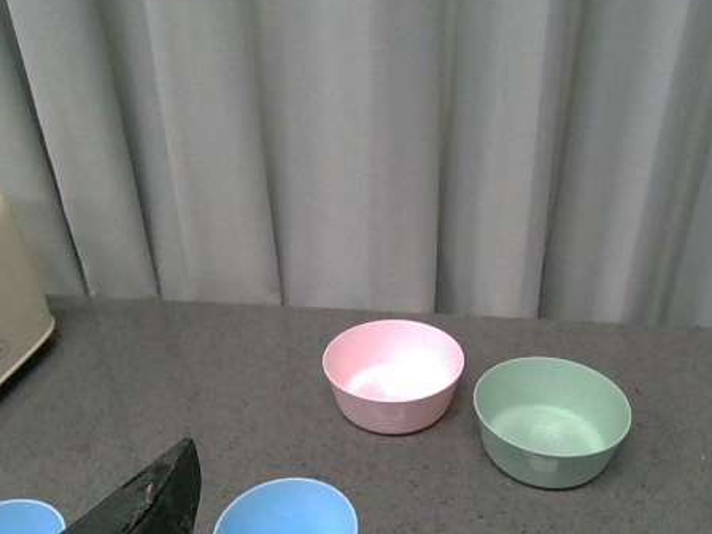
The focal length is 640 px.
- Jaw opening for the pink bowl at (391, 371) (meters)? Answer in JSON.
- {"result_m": 0.112}
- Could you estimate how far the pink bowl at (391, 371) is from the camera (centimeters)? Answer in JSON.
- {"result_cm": 58.8}
